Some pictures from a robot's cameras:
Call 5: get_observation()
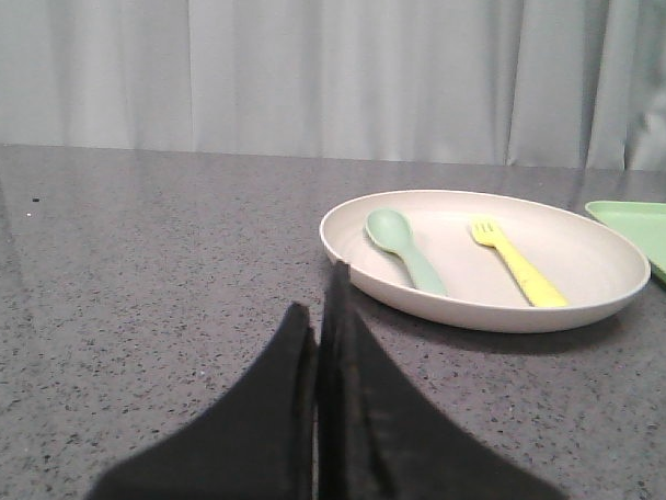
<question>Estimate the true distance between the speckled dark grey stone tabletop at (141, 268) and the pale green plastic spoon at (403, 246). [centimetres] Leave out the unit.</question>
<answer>19.6</answer>
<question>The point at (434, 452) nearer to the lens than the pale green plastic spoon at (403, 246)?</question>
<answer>yep</answer>
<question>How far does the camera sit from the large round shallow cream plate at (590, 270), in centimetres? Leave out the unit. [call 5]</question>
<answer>40.2</answer>
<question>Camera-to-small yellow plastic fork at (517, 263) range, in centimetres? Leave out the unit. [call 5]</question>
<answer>39.5</answer>
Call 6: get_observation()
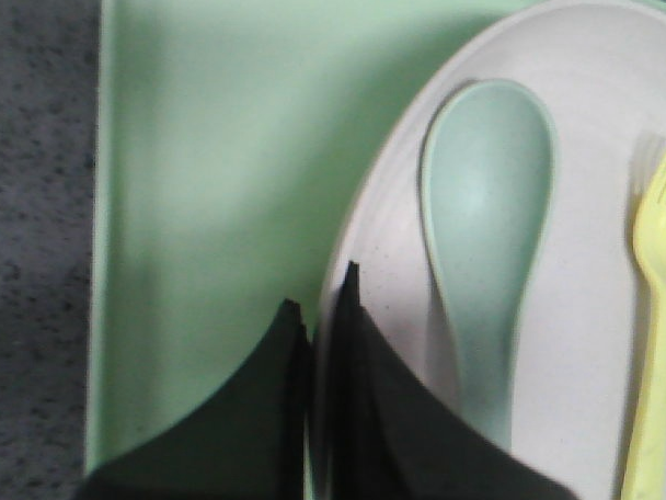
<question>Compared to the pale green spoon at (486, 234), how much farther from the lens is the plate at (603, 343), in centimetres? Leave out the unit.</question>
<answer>3.0</answer>
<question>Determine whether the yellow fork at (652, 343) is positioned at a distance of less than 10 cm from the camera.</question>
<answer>nope</answer>
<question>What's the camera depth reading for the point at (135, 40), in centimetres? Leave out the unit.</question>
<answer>14.3</answer>
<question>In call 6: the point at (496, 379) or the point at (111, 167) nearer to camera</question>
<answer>point at (111, 167)</answer>
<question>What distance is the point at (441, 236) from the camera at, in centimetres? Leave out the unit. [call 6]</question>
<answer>17.2</answer>
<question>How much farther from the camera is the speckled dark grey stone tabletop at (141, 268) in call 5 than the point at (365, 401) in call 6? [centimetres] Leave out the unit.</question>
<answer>31.0</answer>
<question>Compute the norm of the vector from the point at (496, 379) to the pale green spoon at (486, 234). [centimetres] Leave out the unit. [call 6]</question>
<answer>4.9</answer>
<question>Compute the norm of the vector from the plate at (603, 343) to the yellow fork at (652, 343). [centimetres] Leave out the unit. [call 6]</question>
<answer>2.3</answer>
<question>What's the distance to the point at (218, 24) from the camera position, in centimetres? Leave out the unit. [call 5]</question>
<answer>68.8</answer>
